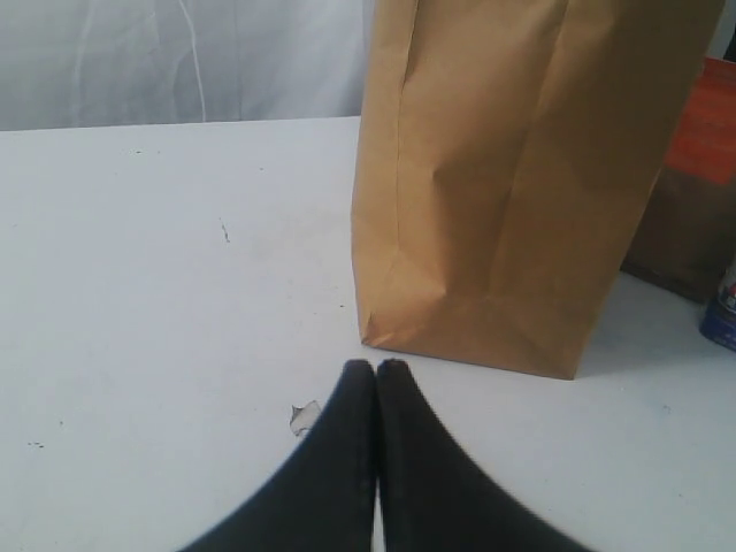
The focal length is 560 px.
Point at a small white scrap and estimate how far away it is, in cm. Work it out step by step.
Pixel: (305, 415)
Endpoints: (290, 429), (315, 401)
Size in the image = √((315 − 290)² + (429 − 401)²) = 38 px
Actual size ≈ 2.3 cm
Depth = focal length × actual size / size in the image = 560 × 2.3 / 38 = 33.9 cm
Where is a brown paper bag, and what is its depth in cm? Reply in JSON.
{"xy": [505, 184], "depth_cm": 29.3}
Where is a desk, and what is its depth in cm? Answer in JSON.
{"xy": [138, 254], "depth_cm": 45.6}
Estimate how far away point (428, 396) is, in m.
0.353
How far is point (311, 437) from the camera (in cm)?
8.5
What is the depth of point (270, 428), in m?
0.321
